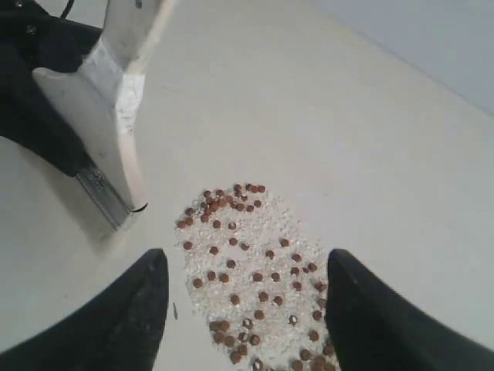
From the fingertips, the distance to the beans at <258, 276> comes to 22.3 cm.
